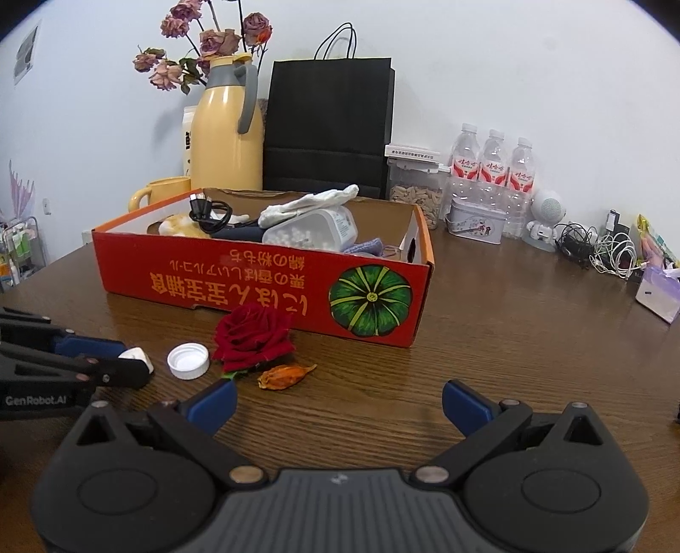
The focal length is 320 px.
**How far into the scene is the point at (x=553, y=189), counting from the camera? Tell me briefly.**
Looks like 22.2 inches.

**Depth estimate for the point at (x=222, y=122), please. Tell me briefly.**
17.4 inches.

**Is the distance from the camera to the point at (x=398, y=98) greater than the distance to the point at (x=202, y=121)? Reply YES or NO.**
YES

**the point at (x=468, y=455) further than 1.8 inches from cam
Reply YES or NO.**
YES

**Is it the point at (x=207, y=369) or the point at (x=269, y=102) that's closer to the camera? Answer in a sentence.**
I'd say the point at (x=207, y=369).

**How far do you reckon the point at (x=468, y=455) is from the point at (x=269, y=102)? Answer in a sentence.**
That's roughly 27.1 inches.

